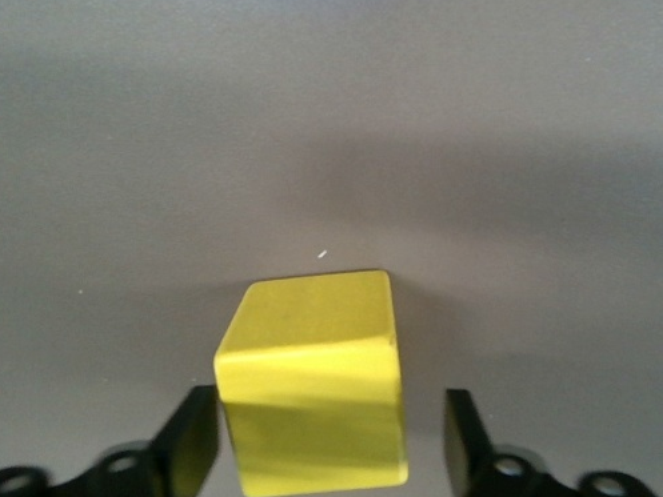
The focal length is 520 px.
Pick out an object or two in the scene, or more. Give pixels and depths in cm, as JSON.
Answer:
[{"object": "yellow block", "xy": [314, 383], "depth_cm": 14.3}]

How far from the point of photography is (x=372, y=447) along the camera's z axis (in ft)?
0.486

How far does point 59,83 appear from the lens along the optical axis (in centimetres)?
17.1

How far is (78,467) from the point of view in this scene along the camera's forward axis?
22.6 centimetres

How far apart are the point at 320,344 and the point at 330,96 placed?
0.256 ft

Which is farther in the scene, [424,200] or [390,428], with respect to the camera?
[424,200]

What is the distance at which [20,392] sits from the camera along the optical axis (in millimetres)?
215

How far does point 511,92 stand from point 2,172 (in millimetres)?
173

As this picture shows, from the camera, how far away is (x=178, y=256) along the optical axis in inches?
7.41

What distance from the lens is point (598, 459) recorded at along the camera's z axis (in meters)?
0.202

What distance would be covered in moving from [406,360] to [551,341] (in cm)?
5.4

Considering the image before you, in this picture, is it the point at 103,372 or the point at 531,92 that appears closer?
the point at 531,92

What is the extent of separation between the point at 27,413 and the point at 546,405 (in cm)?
20.6

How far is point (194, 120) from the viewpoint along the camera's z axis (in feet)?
0.560

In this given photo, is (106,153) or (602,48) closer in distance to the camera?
(602,48)

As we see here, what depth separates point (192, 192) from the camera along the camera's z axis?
0.179 metres

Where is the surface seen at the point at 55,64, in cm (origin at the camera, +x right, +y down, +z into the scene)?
(-8.9, -5.9, 16.9)

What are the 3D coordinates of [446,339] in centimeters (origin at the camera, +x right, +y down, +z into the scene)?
(4.2, 3.3, 19.0)
